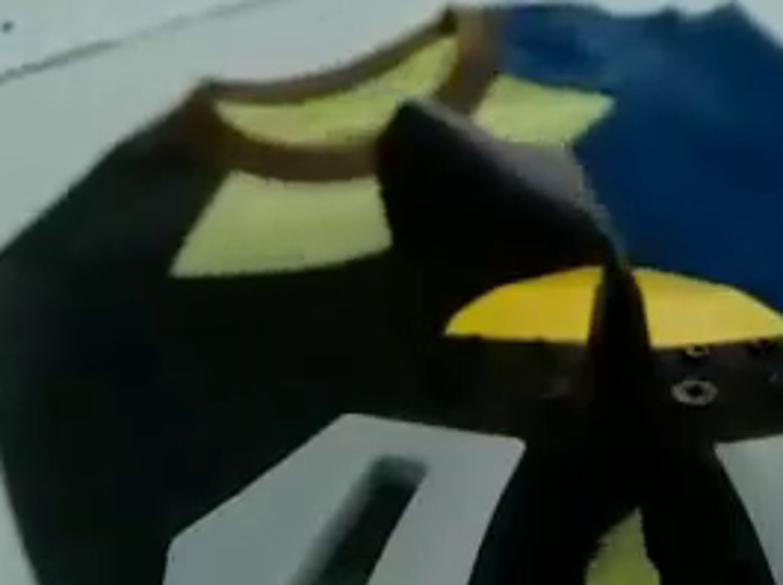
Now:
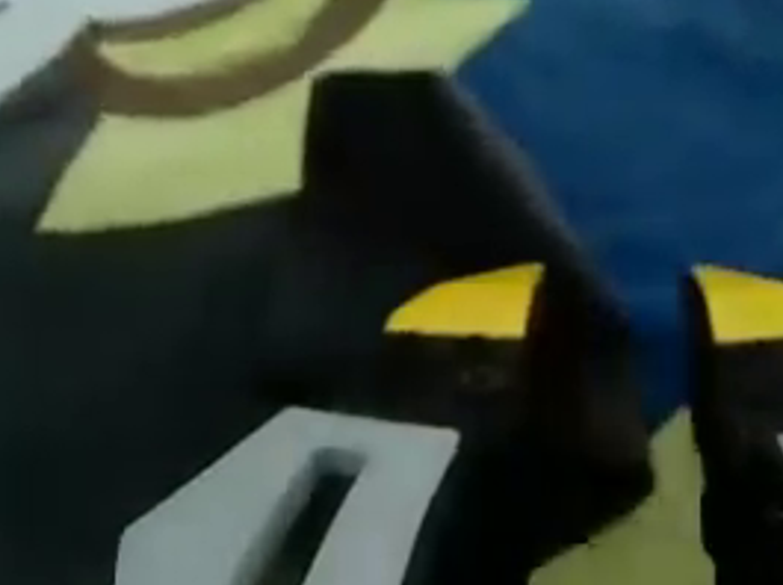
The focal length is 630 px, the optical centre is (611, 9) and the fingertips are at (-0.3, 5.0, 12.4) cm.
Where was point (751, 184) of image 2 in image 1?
out of view
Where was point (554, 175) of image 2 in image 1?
[626, 237]
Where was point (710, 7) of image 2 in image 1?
[761, 107]
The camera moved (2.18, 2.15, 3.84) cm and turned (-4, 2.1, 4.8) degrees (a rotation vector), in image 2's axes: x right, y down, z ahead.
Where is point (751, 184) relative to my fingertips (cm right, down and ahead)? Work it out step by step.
Same point in image 1: out of view, so can't triangulate
Depth by eye ≈ 16.7 cm
Right of the camera ≈ 3.9 cm
Down from the camera ≈ 4.9 cm
From the fingertips = (right, down, depth) − fingertips = (3.9, 4.9, 16.7) − (-0.3, 5.0, 12.4) = (4.2, -0.1, 4.3) cm
Is that point where the fingertips would close? no
